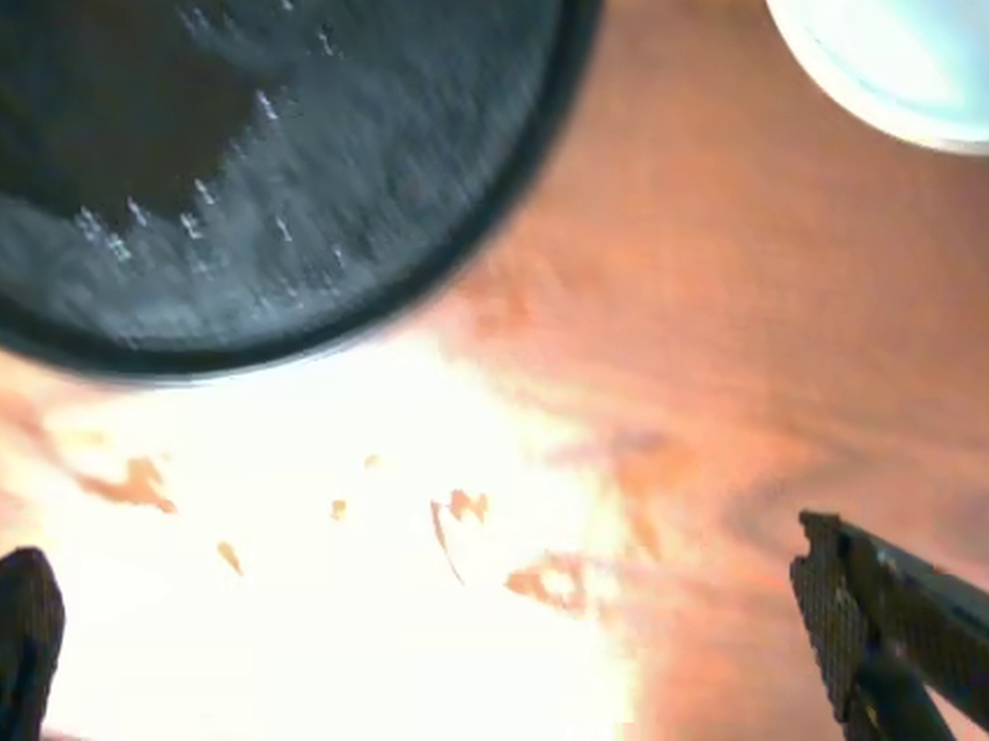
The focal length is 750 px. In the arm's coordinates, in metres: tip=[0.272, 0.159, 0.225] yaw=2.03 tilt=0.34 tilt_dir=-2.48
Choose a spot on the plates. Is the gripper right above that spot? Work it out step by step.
Plates: pixel (971, 12)
Where the gripper would land: (449, 349)
Offset right in the image: about 0.203 m
Offset up in the image: about 0.138 m
Image right, in the arm's axes = (cos(yaw), sin(yaw)) = (cos(2.03), sin(2.03)) = (-0.443, 0.896)
Image up, in the arm's axes = (-sin(yaw), cos(yaw)) = (-0.896, -0.443)
Move = offset right * image right + offset up * image up = 0.203 * (-0.443, 0.896) + 0.138 * (-0.896, -0.443) = (-0.214, 0.121) m
Target = tip + move = (0.272, 0.159) + (-0.214, 0.121) = (0.058, 0.280) m
Length of the move = sqrt((-0.214)^2 + 0.121^2) = 0.246 m
Lined up (within 0.02 m)? 0.246 >= 0.02, so no
